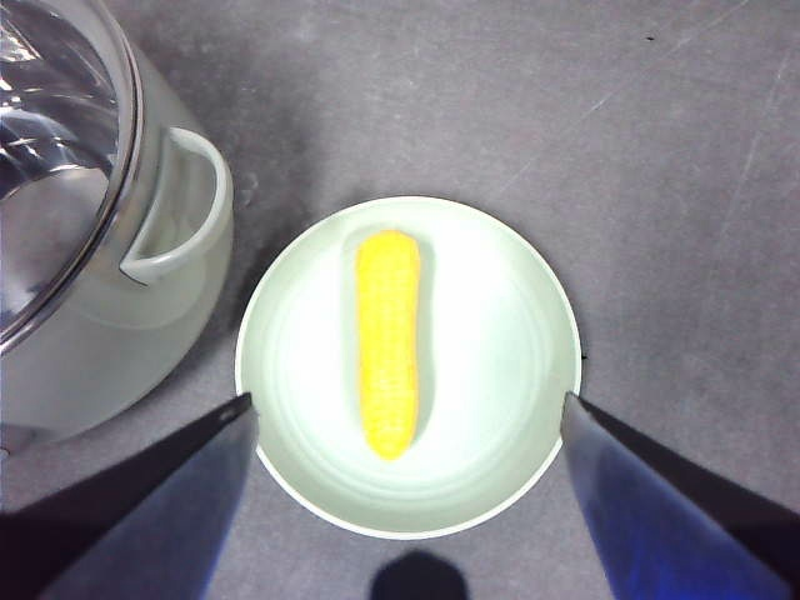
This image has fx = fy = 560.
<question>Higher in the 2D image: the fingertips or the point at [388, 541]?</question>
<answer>The fingertips.</answer>
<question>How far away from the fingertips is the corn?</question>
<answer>18.3 cm.</answer>
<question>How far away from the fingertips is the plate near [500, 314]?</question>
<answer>22.7 cm.</answer>
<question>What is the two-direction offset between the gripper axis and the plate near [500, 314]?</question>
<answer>Right 5.8 cm, down 6.5 cm.</answer>
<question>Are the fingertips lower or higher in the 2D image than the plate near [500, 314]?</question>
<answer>Lower.</answer>
